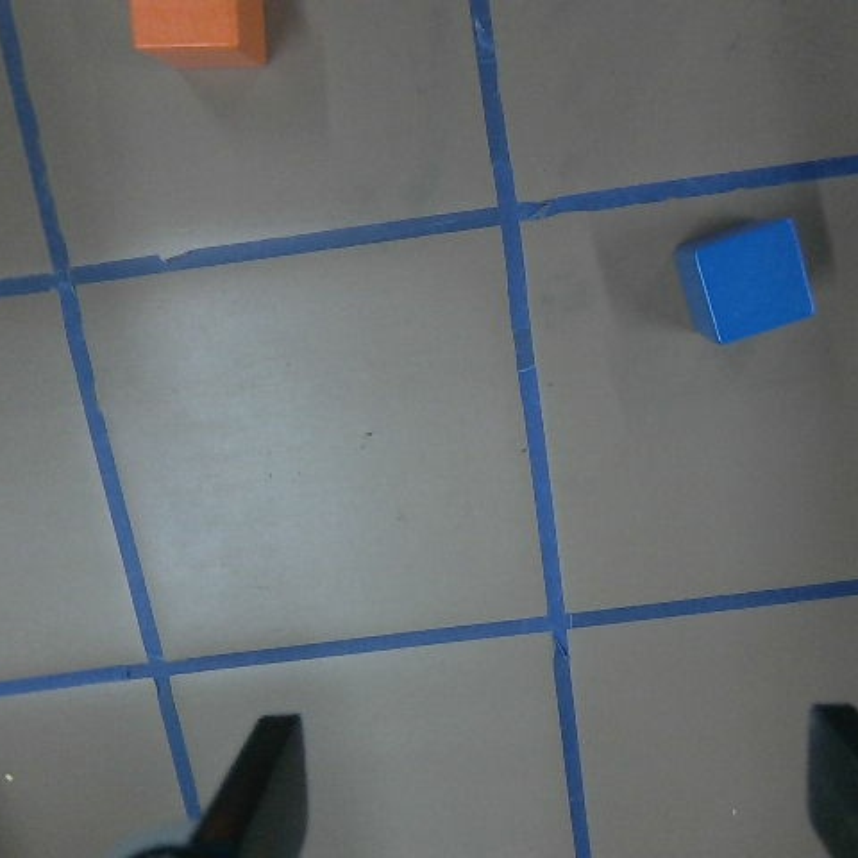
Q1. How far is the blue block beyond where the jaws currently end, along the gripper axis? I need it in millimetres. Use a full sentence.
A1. Along where the gripper points, the separation between its tips and the blue block is 250 millimeters.

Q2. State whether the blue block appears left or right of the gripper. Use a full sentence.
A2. To reach the blue block, the hand has to go right.

